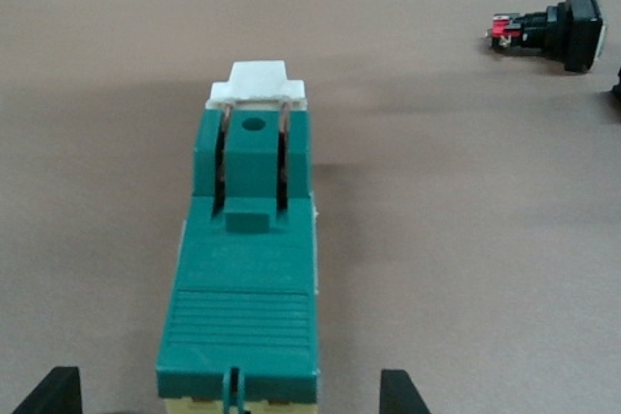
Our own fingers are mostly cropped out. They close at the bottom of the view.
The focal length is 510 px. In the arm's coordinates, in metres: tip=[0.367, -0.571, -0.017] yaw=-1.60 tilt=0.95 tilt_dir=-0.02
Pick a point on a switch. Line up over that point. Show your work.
Switch: pixel (246, 281)
Going straight down, the gripper lands at: (230, 398)
Error right in the image ≈ 0.007 m
Error up in the image ≈ 0.016 m
Image right, in the arm's axes = (cos(yaw), sin(yaw)) = (cos(-1.60), sin(-1.60)) = (-0.029, -1.000)
Image up, in the arm's axes = (-sin(yaw), cos(yaw)) = (1.000, -0.029)
Move = error right × image right + error up × image up = 0.007 × (-0.029, -1.000) + 0.016 × (1.000, -0.029) = (0.016, -0.007) m
Target = tip + move = (0.367, -0.571) + (0.016, -0.007) = (0.383, -0.578) m
Length of the move = √(0.016² + (-0.007)²) = 0.017 m
Lined up to begin with (within 0.02 m)? 0.017 < 0.02, so yes
